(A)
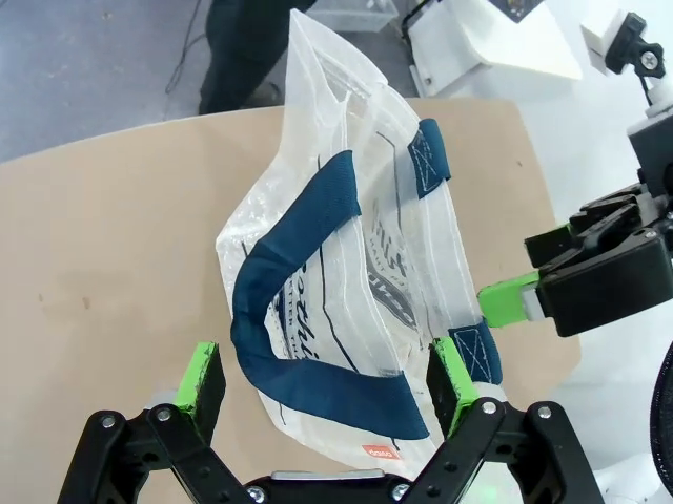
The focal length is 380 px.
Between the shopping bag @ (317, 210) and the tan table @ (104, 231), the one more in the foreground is the shopping bag.
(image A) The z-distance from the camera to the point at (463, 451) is 8.2 cm.
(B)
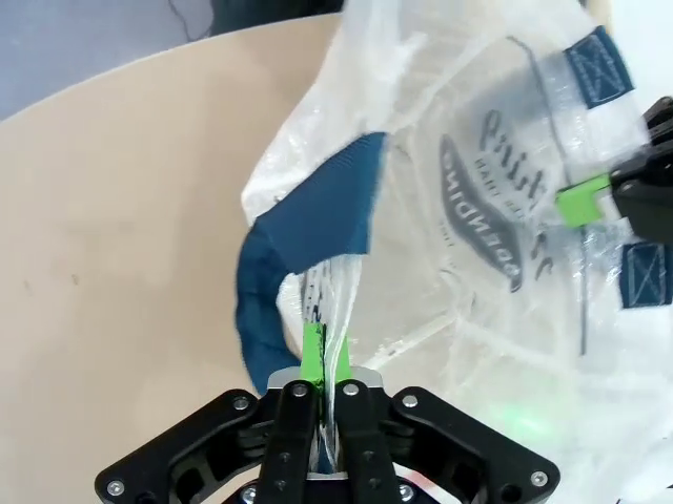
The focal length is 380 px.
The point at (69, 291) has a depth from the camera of 31.2 cm.
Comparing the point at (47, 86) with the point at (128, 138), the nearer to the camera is the point at (128, 138).
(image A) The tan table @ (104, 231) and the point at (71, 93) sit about 114.6 cm from each other.
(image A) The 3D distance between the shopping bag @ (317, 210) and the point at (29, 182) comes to 37.8 cm.
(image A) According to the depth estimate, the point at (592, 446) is 109.4 cm from the camera.
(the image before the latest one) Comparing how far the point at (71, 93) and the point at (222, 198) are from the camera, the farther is the point at (71, 93).
